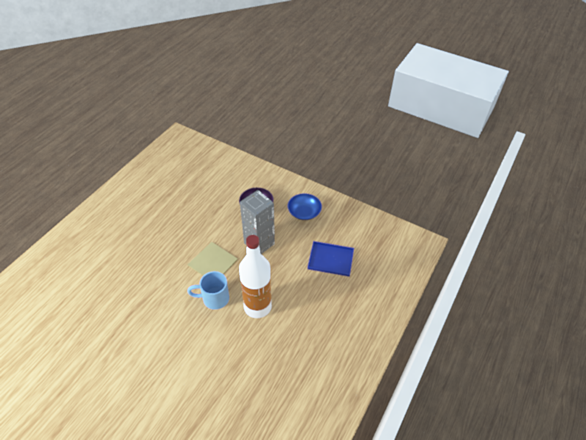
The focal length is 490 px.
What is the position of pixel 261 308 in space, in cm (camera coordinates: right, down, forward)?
(-8.2, 23.3, 129.4)

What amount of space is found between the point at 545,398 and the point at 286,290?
1.264 meters

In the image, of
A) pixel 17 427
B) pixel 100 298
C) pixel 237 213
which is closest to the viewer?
pixel 17 427

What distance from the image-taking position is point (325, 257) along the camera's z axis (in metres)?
1.456

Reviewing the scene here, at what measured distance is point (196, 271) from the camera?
4.662ft

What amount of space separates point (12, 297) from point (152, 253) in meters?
0.393

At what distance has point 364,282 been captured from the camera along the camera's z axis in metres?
1.406

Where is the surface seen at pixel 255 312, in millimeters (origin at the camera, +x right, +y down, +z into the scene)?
(-101, 245, 1304)

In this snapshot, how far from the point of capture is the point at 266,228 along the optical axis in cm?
139.4

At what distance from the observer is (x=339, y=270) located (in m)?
1.427

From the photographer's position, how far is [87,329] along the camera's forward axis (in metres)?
1.300

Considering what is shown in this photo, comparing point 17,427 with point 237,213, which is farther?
point 237,213

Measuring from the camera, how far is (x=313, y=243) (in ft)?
4.851

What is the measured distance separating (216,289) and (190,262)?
0.124 m

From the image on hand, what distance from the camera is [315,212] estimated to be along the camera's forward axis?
5.127 feet

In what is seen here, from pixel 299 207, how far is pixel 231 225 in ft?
0.744

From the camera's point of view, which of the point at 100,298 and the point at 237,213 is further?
the point at 237,213

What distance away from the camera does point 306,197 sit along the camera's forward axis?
1.588m

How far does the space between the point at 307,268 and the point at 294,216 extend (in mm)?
184

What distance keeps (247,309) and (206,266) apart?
0.201 m

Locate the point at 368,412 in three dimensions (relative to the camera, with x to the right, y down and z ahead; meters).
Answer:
(0.293, 0.744, 1.893)

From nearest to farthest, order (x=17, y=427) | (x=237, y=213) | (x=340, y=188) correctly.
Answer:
(x=17, y=427), (x=237, y=213), (x=340, y=188)

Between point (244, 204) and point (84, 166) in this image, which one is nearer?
point (244, 204)
